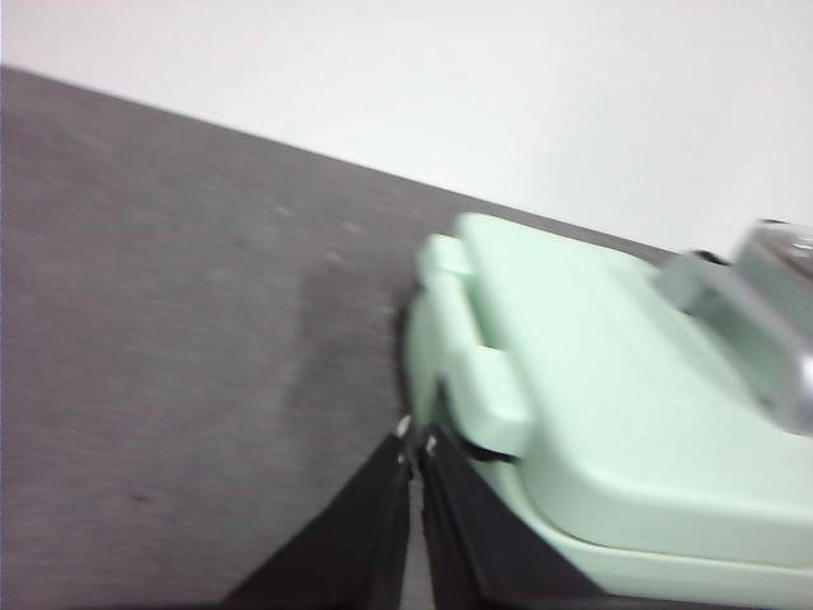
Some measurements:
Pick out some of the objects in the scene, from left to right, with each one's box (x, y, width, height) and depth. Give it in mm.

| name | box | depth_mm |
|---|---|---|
| light green plastic case | [404, 215, 409, 394] | 229 |
| gray metal object | [655, 221, 158, 215] | 318 |

